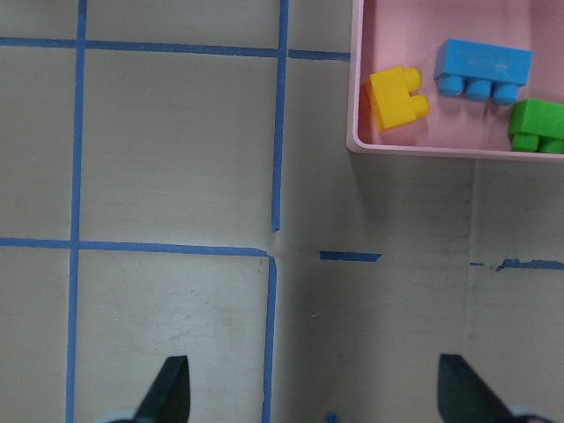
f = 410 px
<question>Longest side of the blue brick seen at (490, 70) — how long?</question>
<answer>About 10.0 centimeters</answer>
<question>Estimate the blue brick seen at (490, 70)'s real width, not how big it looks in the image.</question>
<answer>About 6.0 centimeters</answer>
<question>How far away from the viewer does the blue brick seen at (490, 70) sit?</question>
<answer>About 45.1 centimeters</answer>
